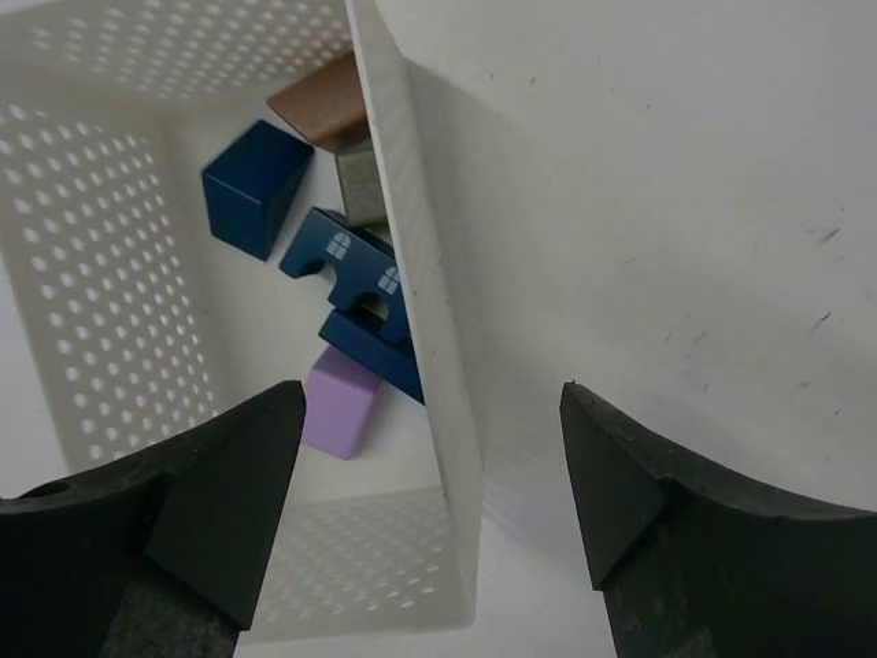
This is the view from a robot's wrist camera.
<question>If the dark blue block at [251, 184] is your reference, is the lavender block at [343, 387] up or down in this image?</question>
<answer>down</answer>
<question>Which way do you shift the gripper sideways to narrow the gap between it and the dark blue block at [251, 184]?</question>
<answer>left</answer>
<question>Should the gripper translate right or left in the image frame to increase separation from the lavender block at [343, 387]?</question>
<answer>right</answer>
